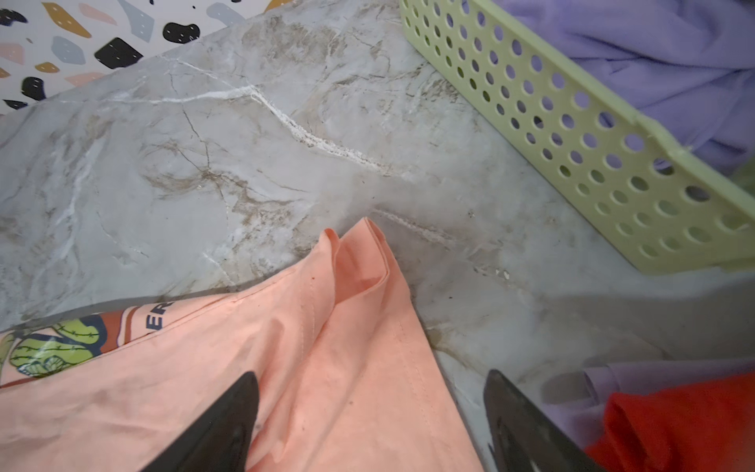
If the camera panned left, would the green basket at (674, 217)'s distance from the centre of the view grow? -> yes
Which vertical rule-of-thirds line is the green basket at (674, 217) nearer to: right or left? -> right
